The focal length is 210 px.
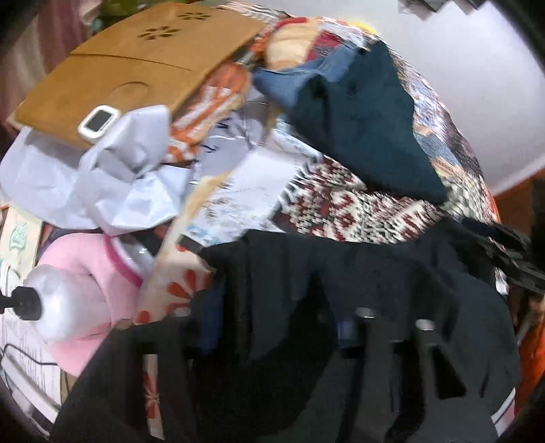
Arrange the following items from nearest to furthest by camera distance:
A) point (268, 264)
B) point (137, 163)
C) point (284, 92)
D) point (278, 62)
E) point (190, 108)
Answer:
point (268, 264) < point (137, 163) < point (284, 92) < point (190, 108) < point (278, 62)

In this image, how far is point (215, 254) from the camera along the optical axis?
4.32 inches

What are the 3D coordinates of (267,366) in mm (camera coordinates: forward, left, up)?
(84, 3, -71)

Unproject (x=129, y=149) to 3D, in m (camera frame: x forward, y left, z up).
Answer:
(0.145, 0.125, 0.062)

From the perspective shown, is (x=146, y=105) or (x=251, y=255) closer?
(x=251, y=255)

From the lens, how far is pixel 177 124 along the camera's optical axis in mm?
224

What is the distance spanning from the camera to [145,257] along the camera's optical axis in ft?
0.57

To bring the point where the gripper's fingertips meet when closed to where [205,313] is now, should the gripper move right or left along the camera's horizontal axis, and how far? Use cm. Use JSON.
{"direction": "left", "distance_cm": 2.7}

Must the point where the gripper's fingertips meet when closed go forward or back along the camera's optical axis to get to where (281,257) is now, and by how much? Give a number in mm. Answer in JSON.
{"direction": "back", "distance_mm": 20}

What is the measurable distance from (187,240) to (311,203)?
0.323 ft

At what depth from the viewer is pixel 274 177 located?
15.7 cm

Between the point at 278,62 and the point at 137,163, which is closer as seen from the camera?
the point at 137,163

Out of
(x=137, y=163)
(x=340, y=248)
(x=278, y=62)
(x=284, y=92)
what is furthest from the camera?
(x=278, y=62)

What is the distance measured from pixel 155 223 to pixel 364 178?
21.9 centimetres

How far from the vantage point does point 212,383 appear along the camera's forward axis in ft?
0.24

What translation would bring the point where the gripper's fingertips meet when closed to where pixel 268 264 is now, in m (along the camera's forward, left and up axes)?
(-0.025, 0.002, 0.012)

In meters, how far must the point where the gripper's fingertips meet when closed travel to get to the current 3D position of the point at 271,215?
0.04

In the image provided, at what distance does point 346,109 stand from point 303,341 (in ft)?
0.76

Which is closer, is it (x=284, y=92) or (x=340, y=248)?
(x=340, y=248)

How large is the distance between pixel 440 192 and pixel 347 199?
0.532 ft

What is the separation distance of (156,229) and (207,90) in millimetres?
213

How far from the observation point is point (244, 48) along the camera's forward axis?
1.015 ft

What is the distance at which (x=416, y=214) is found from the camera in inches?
8.00

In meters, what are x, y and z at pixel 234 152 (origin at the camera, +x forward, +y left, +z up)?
(0.219, 0.042, 0.073)

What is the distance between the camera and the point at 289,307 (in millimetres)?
97

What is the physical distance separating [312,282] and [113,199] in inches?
6.68

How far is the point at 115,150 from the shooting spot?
0.423 ft
